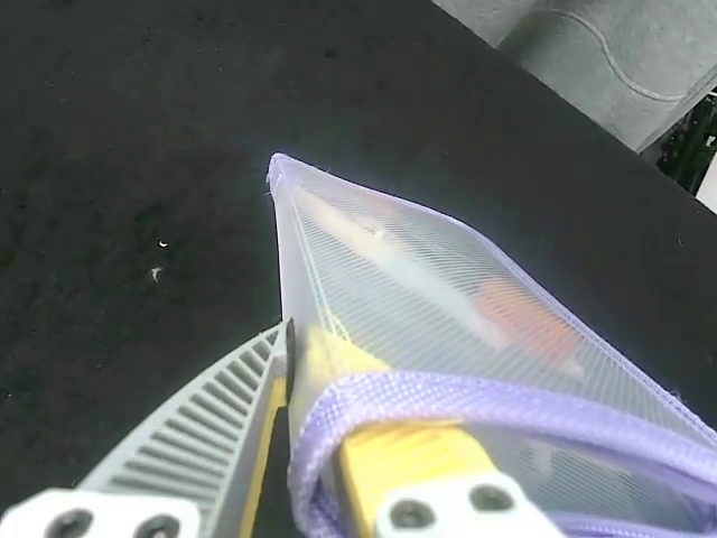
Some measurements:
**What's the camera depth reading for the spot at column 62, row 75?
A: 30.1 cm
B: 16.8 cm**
A: 30.1 cm

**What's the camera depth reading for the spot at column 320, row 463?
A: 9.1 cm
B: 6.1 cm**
A: 9.1 cm

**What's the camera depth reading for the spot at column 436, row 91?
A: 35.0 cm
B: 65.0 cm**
A: 35.0 cm

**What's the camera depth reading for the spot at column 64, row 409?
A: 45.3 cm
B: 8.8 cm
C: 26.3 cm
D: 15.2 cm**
C: 26.3 cm

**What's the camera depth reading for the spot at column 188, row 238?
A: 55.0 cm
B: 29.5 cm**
B: 29.5 cm

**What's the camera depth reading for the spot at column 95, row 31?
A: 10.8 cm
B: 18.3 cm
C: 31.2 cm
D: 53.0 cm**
C: 31.2 cm

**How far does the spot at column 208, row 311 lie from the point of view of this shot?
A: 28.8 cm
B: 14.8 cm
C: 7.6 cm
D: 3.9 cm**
A: 28.8 cm

